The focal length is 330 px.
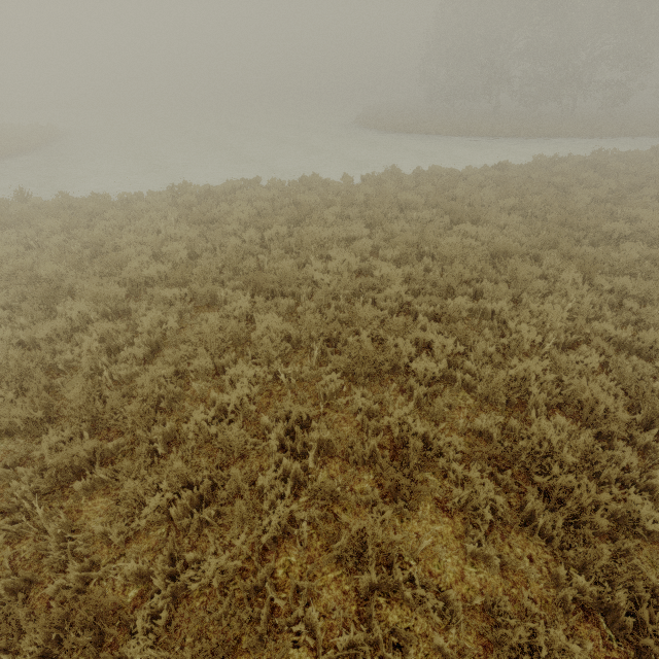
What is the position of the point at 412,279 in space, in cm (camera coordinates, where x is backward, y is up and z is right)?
(-691, 105, 174)

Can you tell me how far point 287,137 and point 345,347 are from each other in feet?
95.9

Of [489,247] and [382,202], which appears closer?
[489,247]

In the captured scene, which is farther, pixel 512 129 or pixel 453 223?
pixel 512 129

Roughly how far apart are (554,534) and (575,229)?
9239 millimetres

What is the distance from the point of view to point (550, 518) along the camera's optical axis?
3.40 meters

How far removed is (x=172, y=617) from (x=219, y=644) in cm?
67

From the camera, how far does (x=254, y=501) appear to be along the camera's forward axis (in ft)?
11.8

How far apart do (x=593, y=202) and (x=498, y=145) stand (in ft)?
50.4

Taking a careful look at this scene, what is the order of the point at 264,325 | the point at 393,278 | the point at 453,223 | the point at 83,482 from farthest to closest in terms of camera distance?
the point at 453,223 → the point at 393,278 → the point at 264,325 → the point at 83,482

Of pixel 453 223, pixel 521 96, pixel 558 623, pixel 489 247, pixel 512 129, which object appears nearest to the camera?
pixel 558 623

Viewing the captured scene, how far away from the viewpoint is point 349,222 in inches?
427

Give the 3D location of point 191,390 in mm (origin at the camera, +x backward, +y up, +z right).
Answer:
(-5137, -955, -2159)

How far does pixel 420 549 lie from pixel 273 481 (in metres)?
1.63

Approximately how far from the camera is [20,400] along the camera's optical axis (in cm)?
427

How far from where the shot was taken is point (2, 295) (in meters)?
7.00

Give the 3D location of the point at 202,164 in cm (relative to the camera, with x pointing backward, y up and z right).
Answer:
(-2019, 1013, -779)

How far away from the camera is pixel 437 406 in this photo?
4570 millimetres

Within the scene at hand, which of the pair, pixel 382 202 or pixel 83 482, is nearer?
pixel 83 482

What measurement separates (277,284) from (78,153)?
80.3 ft

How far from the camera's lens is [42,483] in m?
3.68

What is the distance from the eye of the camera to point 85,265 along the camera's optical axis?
769 cm
